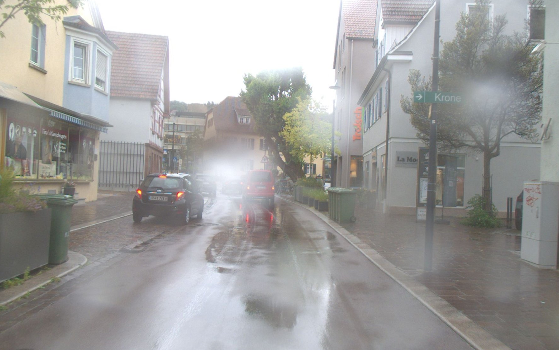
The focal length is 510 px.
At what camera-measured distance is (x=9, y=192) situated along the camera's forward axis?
720cm

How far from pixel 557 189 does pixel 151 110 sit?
28.4 metres

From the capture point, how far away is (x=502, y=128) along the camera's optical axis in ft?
56.5

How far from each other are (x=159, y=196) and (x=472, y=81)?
11.1m

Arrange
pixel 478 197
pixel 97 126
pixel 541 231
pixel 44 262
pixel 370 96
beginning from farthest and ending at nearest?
pixel 370 96 > pixel 97 126 > pixel 478 197 > pixel 541 231 > pixel 44 262

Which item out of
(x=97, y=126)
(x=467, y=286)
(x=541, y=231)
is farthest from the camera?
(x=97, y=126)

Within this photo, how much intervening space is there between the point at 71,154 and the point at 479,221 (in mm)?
16002

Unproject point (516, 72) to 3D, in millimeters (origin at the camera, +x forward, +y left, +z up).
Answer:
(15944, -7457, 3066)

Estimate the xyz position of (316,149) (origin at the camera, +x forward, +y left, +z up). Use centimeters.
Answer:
(2974, -217, 140)

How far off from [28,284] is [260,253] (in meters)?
4.45

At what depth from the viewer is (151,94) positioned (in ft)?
110

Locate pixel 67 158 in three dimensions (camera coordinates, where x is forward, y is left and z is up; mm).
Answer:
(20691, 8525, 632)

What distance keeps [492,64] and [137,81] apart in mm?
24212

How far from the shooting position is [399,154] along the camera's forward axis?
70.1ft

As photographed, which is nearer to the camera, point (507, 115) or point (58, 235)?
point (58, 235)

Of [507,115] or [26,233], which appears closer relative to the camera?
[26,233]

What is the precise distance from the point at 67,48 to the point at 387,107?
13.4 meters

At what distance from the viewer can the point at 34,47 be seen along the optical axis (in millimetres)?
16681

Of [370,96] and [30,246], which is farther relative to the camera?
[370,96]

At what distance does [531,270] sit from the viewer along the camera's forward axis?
8.71 m

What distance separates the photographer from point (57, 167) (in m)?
18.6

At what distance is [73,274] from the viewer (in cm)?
773

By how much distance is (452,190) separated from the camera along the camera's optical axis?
1836cm
